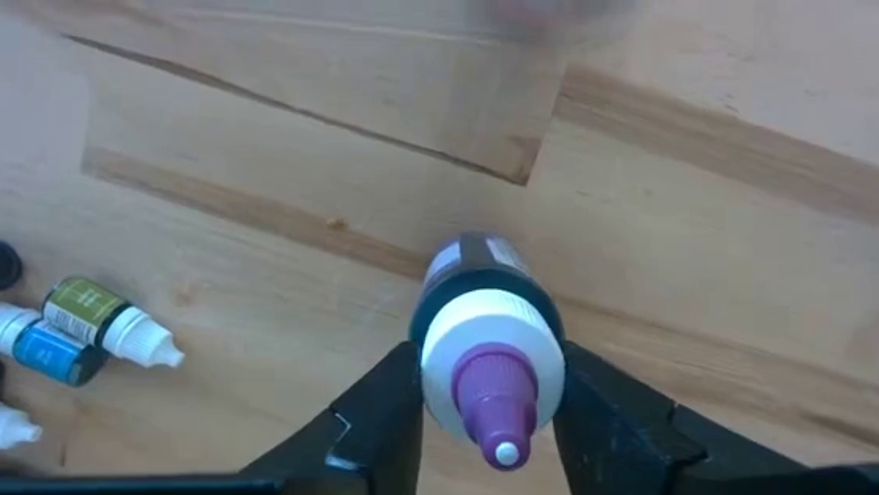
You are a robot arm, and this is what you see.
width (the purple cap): 1.3 cm
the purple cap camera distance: 8.6 cm
